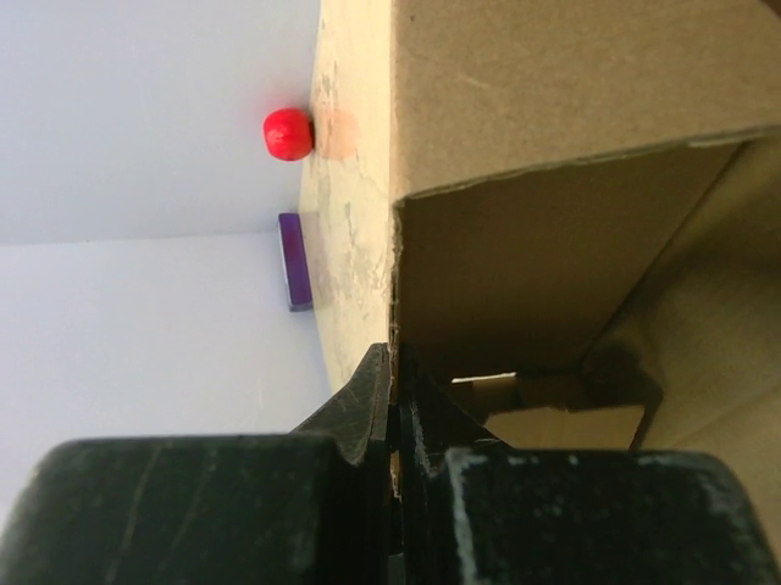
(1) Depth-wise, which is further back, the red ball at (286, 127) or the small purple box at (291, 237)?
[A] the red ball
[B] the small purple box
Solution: [B] the small purple box
